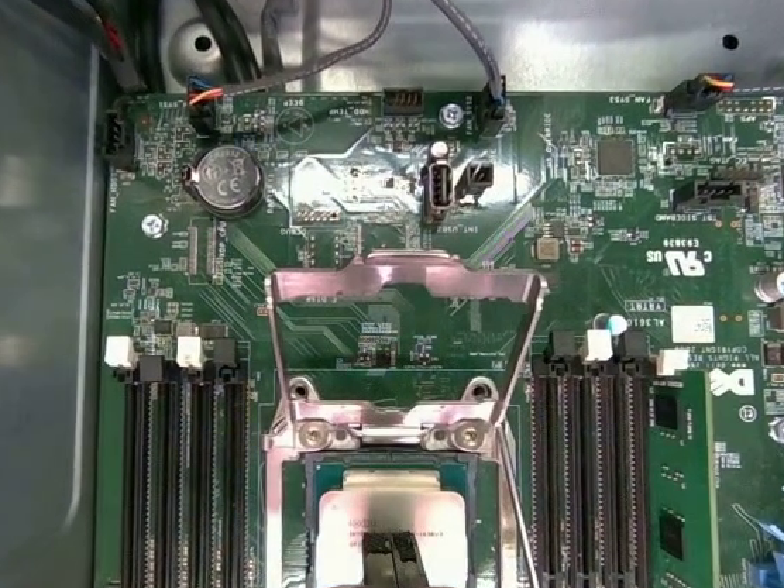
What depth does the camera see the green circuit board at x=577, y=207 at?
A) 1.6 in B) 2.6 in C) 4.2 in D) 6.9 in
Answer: D)
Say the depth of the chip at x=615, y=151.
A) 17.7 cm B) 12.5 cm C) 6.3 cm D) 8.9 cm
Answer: A)
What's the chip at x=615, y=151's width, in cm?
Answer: 1.1 cm
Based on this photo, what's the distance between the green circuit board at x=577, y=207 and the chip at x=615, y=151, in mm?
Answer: 22 mm
